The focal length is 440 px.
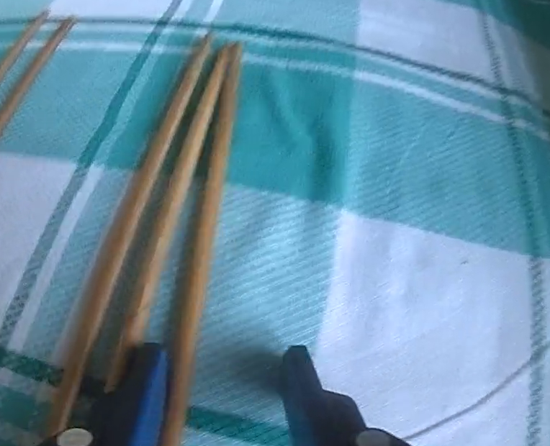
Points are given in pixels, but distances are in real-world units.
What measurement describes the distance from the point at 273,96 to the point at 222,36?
0.161 ft

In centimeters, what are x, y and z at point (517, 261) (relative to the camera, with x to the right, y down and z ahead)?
(9.3, 1.4, 15.1)

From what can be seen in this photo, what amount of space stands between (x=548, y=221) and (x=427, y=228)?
0.062 meters

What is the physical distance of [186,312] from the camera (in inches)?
5.17

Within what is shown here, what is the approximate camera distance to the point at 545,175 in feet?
0.578

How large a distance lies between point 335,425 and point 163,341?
2.52 inches

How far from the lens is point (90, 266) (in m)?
0.137

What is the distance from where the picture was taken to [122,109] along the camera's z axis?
17.3 centimetres

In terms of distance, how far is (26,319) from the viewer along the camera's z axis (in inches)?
4.94

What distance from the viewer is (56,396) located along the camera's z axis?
4.50 inches

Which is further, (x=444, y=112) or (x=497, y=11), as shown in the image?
(x=497, y=11)

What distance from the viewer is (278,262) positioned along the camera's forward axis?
0.143 metres

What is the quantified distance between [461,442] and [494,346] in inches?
1.37

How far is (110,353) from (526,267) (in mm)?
151

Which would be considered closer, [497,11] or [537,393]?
[537,393]

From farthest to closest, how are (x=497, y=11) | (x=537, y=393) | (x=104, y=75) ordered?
(x=497, y=11) → (x=104, y=75) → (x=537, y=393)

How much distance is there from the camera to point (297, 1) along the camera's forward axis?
224mm

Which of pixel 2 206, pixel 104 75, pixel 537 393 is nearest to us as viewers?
pixel 537 393

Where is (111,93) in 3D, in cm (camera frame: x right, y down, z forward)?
(-7.0, -5.8, 17.9)

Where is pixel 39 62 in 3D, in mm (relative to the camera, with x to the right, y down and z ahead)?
(-114, -82, 187)

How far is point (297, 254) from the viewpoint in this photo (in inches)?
5.73

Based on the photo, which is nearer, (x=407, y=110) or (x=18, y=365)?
(x=18, y=365)

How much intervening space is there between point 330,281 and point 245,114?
0.252ft
